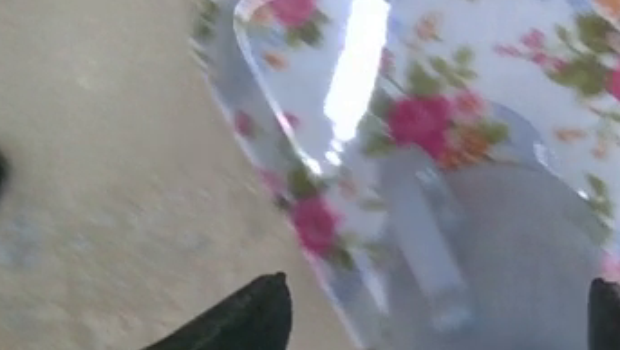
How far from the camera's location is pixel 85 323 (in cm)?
33.2

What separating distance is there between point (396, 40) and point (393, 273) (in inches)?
3.22

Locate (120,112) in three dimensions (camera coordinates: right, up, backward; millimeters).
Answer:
(-62, 21, -285)

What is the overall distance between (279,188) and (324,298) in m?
0.06

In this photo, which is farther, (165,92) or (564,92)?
(165,92)

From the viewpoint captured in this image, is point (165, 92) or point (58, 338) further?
point (58, 338)

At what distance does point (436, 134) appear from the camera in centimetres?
26.9

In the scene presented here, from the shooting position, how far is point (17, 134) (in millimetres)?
294

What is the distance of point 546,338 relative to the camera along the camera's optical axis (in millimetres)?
205

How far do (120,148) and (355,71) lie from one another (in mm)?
89

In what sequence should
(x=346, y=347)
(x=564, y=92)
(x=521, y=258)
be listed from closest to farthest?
(x=521, y=258) → (x=564, y=92) → (x=346, y=347)

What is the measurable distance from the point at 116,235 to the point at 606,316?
9.00 inches

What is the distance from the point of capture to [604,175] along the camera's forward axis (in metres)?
0.27

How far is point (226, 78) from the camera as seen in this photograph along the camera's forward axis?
25.9 cm

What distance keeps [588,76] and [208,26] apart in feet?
0.41

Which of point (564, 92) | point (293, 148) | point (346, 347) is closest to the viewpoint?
point (564, 92)

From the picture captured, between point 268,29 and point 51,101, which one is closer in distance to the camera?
point 268,29

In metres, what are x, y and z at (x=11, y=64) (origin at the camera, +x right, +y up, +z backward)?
(-0.095, 0.037, -0.281)

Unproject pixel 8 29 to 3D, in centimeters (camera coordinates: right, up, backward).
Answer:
(-9.4, 4.7, -27.6)

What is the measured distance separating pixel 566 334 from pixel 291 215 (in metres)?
0.11

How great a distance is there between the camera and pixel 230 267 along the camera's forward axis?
0.31 metres

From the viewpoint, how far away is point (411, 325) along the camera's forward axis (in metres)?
0.23

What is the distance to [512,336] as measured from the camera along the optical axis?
0.20 meters
